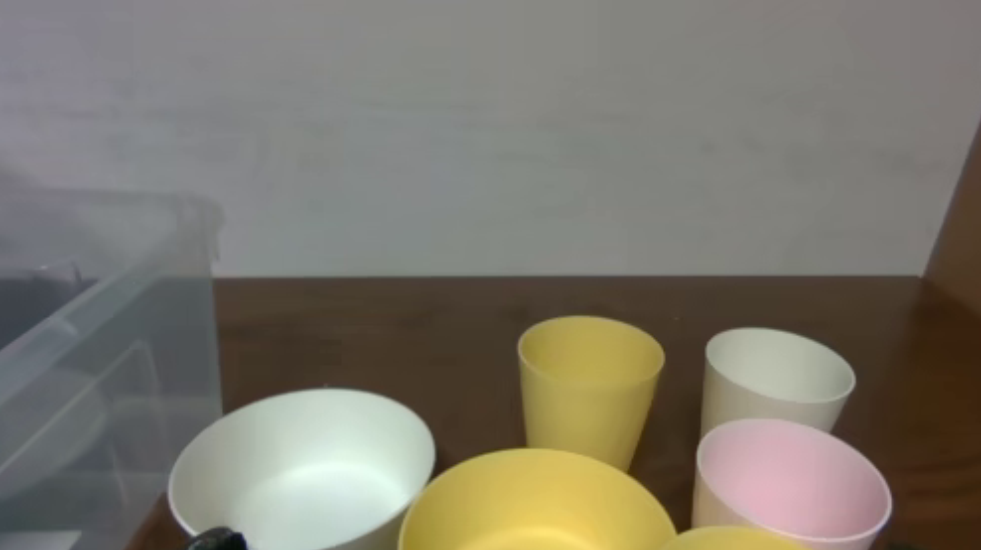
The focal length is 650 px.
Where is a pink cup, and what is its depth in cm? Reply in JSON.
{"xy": [789, 483], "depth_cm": 30.6}
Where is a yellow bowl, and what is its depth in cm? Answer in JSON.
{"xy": [533, 535], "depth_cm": 33.3}
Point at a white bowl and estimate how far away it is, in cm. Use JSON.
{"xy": [304, 473], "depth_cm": 35.6}
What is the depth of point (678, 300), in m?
0.612
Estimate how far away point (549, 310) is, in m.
0.574
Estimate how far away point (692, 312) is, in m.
0.592
